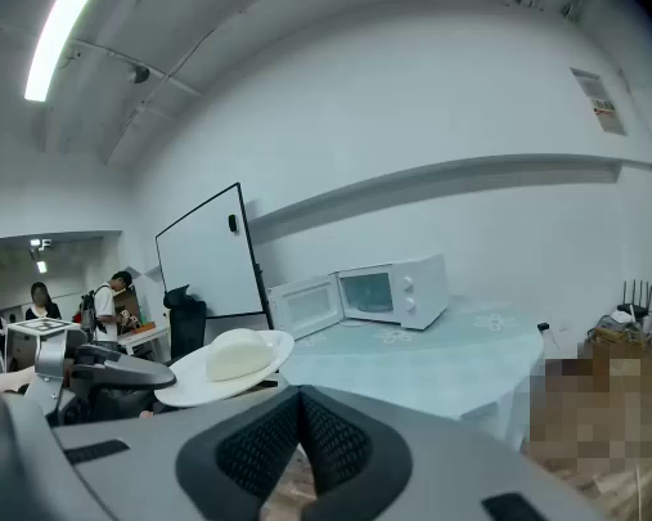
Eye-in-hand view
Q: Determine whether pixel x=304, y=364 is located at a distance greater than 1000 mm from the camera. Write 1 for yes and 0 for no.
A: 0
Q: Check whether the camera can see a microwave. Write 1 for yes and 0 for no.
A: 1
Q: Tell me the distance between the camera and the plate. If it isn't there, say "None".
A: 151 mm.
